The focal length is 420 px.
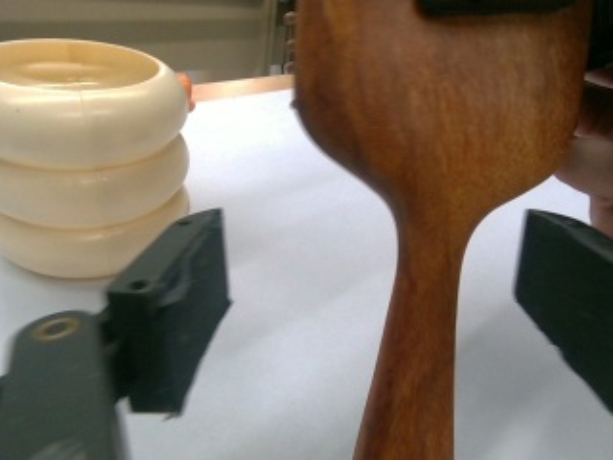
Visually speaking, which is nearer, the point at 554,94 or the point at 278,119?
the point at 554,94

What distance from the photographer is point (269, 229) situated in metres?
0.288

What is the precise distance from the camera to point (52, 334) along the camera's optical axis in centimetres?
6.9

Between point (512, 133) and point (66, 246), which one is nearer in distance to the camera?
point (512, 133)

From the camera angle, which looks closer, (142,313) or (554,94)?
(142,313)

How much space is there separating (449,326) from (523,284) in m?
0.021

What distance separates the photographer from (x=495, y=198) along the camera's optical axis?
10.3cm

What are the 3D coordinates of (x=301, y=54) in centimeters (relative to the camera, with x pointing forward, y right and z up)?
(9.4, -0.1, 4.0)

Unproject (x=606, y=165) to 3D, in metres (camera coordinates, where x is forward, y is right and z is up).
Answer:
(0.137, 0.104, 0.022)

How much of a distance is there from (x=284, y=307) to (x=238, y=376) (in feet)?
0.163

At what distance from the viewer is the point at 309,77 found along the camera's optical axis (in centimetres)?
9.4

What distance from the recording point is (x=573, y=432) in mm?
190

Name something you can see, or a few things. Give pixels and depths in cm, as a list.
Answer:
- handle (407, 317): 10.2 cm

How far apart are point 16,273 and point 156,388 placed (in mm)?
196

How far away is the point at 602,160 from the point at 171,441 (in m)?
0.192

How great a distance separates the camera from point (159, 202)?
22.0 centimetres

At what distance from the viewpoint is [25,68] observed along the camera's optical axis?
0.220 meters

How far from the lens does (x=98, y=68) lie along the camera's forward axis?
237 mm
